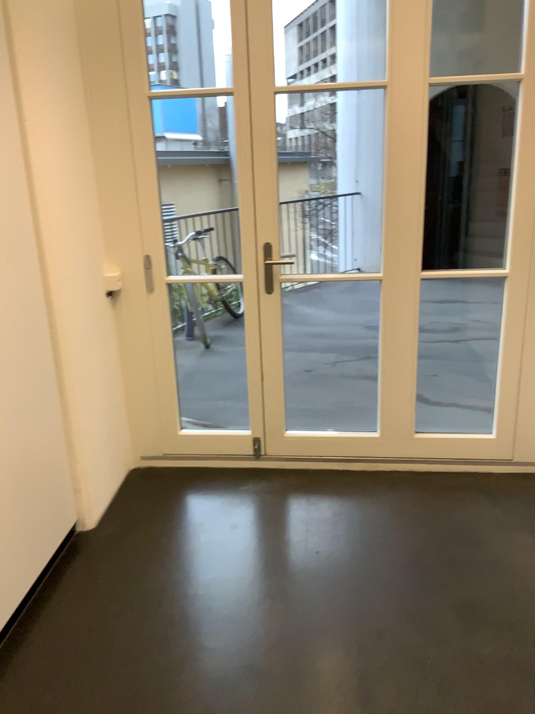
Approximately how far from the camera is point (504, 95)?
3.69m

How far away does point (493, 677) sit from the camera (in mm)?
1707

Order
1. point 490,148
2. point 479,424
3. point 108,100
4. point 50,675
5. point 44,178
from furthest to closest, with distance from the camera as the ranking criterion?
1. point 490,148
2. point 479,424
3. point 108,100
4. point 44,178
5. point 50,675

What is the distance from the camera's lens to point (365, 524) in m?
2.46

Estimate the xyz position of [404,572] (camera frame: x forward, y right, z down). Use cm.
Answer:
(216, 50, 81)

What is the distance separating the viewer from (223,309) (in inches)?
185

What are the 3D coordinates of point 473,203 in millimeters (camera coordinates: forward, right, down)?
(4086, 1423, -998)

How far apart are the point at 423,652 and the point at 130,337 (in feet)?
5.81

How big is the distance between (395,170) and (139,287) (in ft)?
4.08

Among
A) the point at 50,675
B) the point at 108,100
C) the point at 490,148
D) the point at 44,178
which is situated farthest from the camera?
the point at 490,148

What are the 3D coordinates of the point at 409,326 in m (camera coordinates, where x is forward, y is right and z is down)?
(2.72, 0.65, -0.10)

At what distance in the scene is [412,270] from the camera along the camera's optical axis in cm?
263

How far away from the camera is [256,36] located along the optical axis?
7.83 feet

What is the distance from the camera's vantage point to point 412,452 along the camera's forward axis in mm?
2844

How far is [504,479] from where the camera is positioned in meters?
2.77

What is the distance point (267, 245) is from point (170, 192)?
6.33ft

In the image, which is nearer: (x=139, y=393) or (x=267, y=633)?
(x=267, y=633)

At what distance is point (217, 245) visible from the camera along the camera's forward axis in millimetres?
4516

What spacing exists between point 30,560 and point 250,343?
128cm

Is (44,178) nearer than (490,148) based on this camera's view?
Yes

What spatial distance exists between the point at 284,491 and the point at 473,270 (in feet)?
4.38

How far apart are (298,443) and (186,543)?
30.4 inches

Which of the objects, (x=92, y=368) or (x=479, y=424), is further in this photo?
(x=479, y=424)
